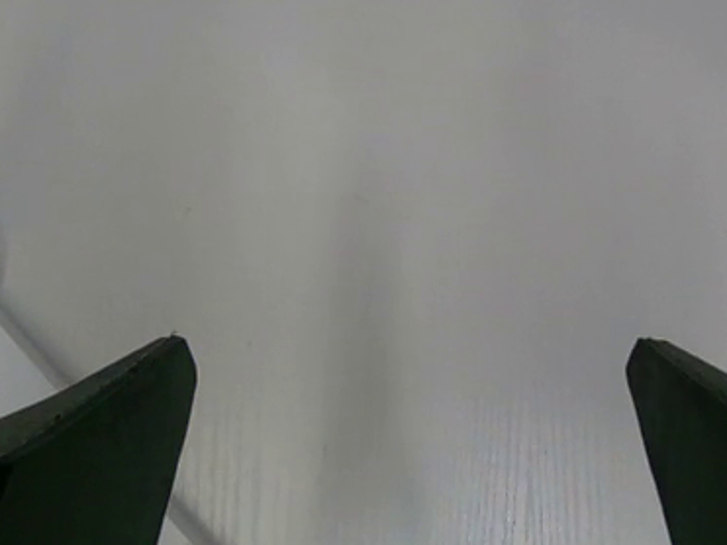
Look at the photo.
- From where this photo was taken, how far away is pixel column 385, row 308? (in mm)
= 338
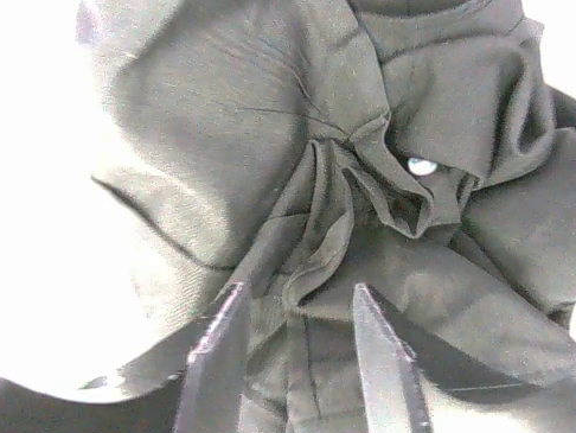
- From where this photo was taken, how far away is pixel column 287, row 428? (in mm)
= 188
